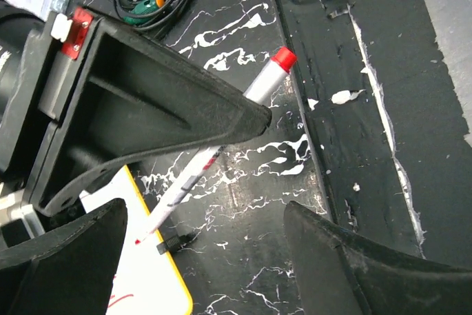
To place the red marker cap at 286,58 at the whiteboard at 148,282, the robot would have to move it horizontally to the left in the image.
Camera depth of the red marker cap at 286,58 relative to the whiteboard at 148,282: closer.
the on-screen vertical direction for getting the whiteboard at 148,282 to the red marker cap at 286,58 is up
